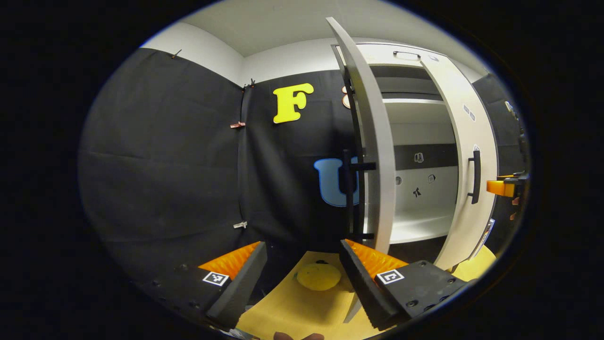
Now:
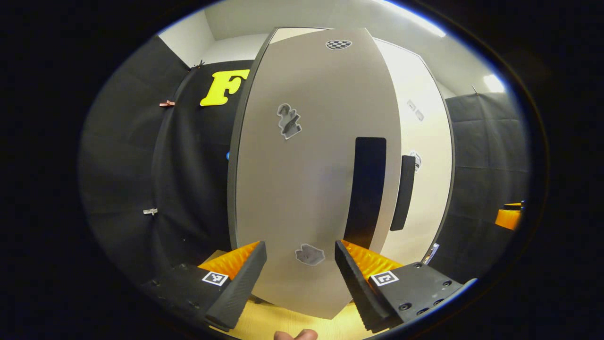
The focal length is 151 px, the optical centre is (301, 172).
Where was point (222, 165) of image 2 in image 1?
[312, 175]
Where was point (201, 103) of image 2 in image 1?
[274, 120]
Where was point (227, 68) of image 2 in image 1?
[284, 84]
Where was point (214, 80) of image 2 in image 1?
[278, 98]
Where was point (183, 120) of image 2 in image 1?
[260, 139]
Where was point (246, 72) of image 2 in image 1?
[307, 86]
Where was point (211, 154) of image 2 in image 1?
[299, 167]
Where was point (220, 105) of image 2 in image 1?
[294, 120]
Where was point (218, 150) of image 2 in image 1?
[304, 162]
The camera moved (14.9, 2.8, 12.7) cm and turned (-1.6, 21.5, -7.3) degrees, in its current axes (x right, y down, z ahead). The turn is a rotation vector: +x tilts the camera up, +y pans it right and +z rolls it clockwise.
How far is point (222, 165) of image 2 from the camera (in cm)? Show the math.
In image 1: (312, 175)
Lens distortion: too large to triangulate
Depth by eye ≈ 71.5 cm
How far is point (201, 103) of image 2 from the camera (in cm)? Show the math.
In image 1: (274, 120)
Lens distortion: too large to triangulate
Depth by eye ≈ 68.1 cm
